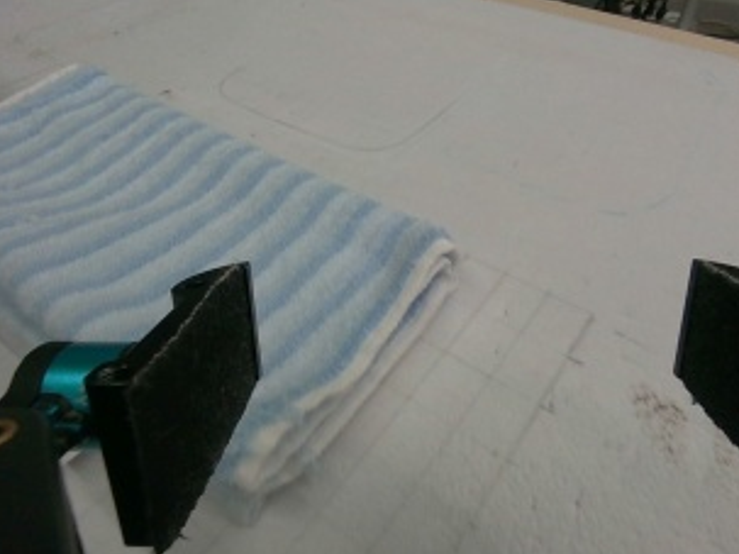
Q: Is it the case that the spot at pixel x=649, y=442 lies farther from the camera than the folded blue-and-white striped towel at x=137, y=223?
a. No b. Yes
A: a
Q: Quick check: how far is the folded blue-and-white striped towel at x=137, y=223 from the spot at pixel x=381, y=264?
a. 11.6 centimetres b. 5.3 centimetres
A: a
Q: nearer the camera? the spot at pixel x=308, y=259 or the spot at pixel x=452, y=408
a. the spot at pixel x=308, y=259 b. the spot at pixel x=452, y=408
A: b
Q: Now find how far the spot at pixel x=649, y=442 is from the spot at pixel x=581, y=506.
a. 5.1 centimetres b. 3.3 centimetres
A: b
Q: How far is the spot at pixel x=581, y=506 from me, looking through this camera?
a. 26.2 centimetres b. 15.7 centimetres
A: b
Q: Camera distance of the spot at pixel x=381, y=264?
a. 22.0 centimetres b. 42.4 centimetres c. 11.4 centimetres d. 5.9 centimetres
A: a
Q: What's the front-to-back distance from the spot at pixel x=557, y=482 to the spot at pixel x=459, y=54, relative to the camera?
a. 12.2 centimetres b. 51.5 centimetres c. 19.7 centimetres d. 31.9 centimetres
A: c
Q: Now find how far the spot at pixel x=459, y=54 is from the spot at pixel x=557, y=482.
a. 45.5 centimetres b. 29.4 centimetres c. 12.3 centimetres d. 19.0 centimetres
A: b
